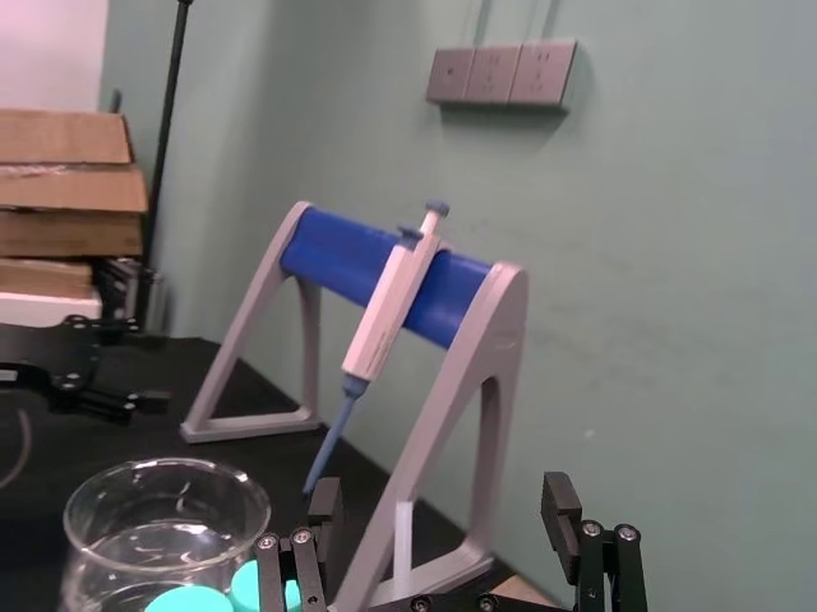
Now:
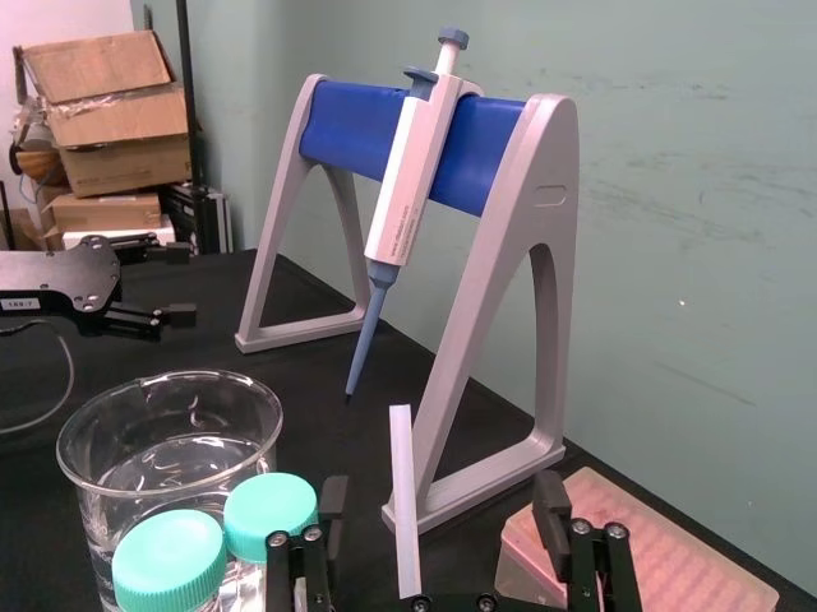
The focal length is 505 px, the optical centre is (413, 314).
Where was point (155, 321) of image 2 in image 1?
[129, 406]
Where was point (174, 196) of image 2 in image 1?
[107, 270]
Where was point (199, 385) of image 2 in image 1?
[194, 473]
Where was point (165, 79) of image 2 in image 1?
[125, 160]
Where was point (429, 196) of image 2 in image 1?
[402, 326]
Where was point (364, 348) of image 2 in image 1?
[328, 451]
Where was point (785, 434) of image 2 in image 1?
[673, 559]
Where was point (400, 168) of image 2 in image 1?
[383, 301]
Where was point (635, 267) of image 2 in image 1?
[553, 396]
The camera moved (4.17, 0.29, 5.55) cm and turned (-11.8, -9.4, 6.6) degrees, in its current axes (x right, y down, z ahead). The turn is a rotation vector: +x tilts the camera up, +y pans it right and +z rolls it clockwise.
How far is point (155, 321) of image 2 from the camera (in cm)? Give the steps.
Same point in image 1: (129, 406)
Lens distortion: small
Without the rotation = (129, 406) rotated by (11.8, 9.4, -6.6) degrees = (240, 323)
Disparity in x = 240 − 155 = 85 px
Pixels from centre = 240 − 413 = -173 px
Depth = (focal length × move right − pixels from centre × move ahead) ÷ disparity = (505 × 4.17 − (-173) × 5.55) ÷ 85 = (2105.85 − (-960.15)) ÷ 85 = 3066 ÷ 85 = 36.1 cm
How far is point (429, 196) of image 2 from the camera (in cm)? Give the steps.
Same point in image 1: (402, 326)
Lens distortion: small
Without the rotation = (402, 326) rotated by (11.8, 9.4, -6.6) degrees = (481, 217)
Disparity in x = 481 − 429 = 52 px
Pixels from centre = 481 − 413 = 68 px
Depth = (focal length × move right − pixels from centre × move ahead) ÷ disparity = (505 × 4.17 − 68 × 5.55) ÷ 52 = (2105.85 − 377.4) ÷ 52 = 1728.45 ÷ 52 = 33.2 cm
